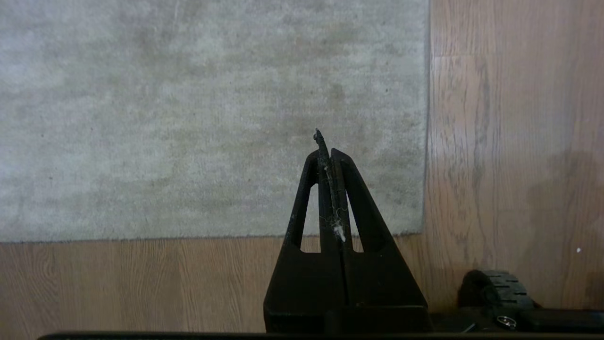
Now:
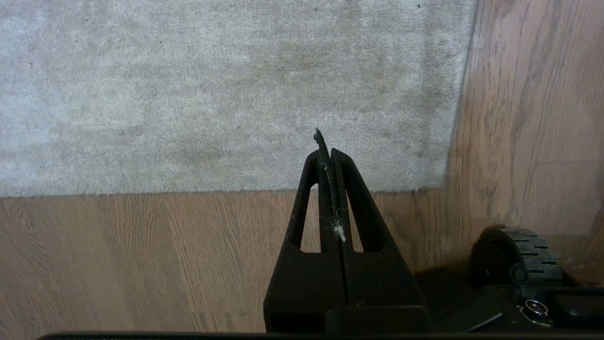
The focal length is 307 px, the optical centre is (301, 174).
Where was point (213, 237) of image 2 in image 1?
[219, 281]
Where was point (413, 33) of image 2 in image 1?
[384, 108]
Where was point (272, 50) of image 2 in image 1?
[279, 120]
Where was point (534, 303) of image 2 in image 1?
[504, 318]
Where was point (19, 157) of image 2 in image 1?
[59, 205]
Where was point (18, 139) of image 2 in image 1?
[64, 189]
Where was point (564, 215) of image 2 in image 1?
[533, 259]
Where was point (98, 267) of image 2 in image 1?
[104, 316]
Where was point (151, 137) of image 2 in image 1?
[175, 187]
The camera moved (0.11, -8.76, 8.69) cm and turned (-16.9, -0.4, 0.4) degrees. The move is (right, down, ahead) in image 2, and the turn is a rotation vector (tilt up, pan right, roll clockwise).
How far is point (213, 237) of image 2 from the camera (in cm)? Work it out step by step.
In image 1: (219, 281)
Lens distortion: small
Without the rotation = (219, 281) rotated by (16.9, 0.4, -0.4) degrees = (226, 187)
Parallax in y = 187 − 237 = -50 px
Pixels from centre = 187 − 174 = 13 px
Depth = (focal length × move down − pixels from centre × move ahead) / parallax = (307 × (-8.76) − 13 × 8.69) / (-50) = (-2689.32 − 112.97) / (-50) = -2802.29 / (-50) = 56.0 cm
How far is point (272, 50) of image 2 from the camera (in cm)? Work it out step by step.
In image 1: (279, 120)
Lens distortion: small
Without the rotation = (279, 120) rotated by (16.9, 0.4, -0.4) degrees = (278, 19)
Parallax in y = 19 − 50 = -31 px
Pixels from centre = 19 − 174 = -155 px
Depth = (focal length × move down − pixels from centre × move ahead) / parallax = (307 × (-8.76) − (-155) × 8.69) / (-31) = (-2689.32 − (-1346.95)) / (-31) = -1342.37 / (-31) = 43.3 cm
